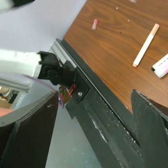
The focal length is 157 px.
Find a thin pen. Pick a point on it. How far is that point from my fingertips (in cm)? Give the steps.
Where the fingertips would meet: pixel (93, 93), depth ~ 14.9 cm
Thin pen: pixel (145, 45), depth ~ 40.2 cm
Ahead = object depth - fingertip depth = 40.2 - 14.9 = 25.3 cm
Right of the fingertips ~ 13.1 cm
Down from the fingertips ~ -9.4 cm
Distance = sqrt(ahead**2 + right**2 + down**2) = sqrt(25.3**2 + 13.1**2 + (-9.4)**2) = 30.0 cm
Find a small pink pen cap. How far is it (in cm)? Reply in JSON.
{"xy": [95, 24], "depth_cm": 58.8}
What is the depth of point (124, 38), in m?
0.470
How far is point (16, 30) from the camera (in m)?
0.659
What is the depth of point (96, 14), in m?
0.610
